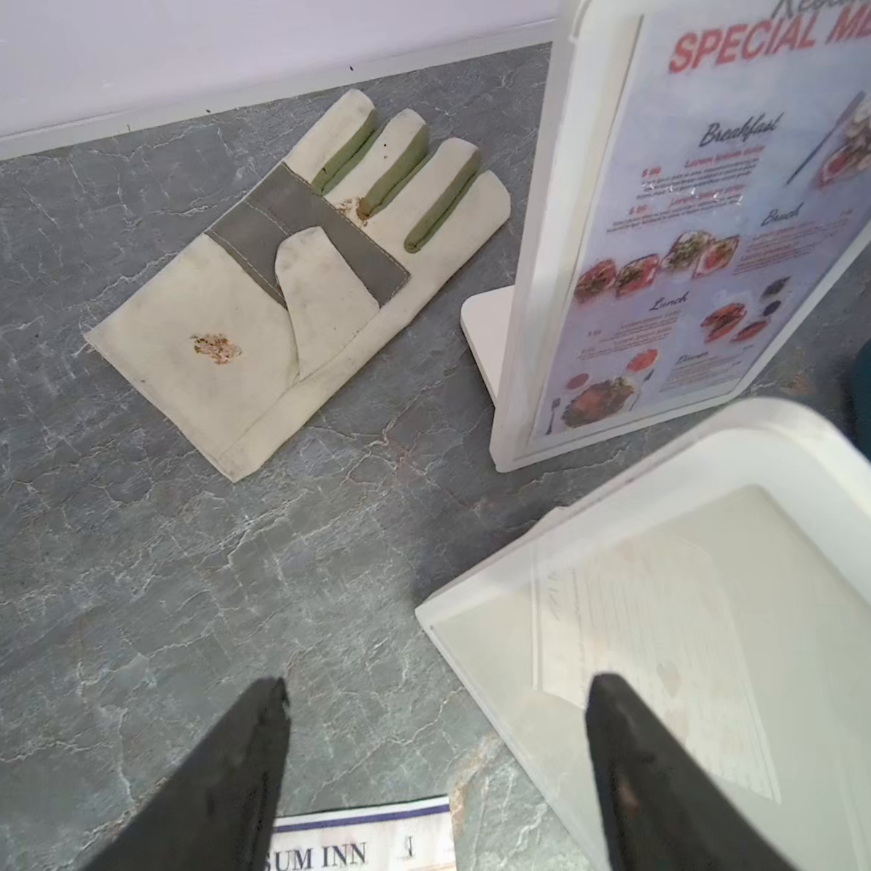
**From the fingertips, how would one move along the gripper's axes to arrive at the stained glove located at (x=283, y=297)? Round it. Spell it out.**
four inches to the left, one inch up, ten inches forward

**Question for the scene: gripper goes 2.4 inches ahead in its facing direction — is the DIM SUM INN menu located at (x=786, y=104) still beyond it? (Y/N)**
Y

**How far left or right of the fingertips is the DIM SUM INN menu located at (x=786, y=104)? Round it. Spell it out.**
four inches to the right

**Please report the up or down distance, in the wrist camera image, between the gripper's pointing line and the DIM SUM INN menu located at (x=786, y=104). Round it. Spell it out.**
four inches up

